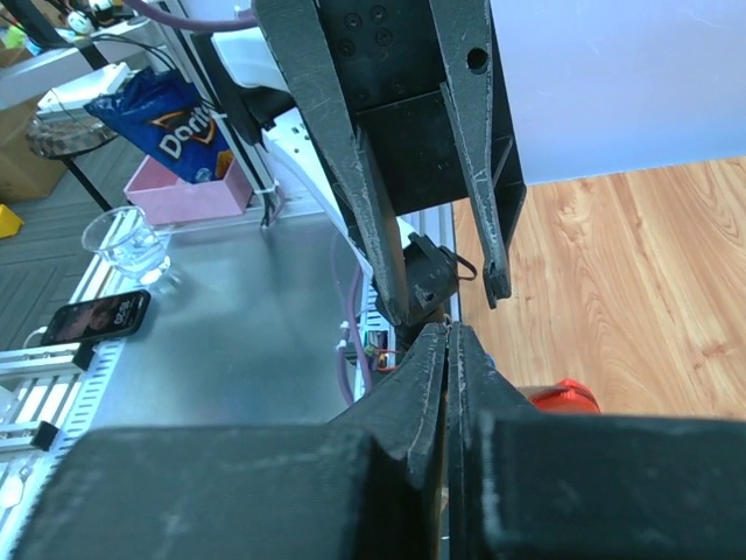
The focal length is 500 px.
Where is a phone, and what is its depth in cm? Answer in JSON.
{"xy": [107, 317], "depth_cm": 70.8}
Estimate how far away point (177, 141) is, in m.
0.738
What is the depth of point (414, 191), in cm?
22.2
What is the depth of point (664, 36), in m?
0.662
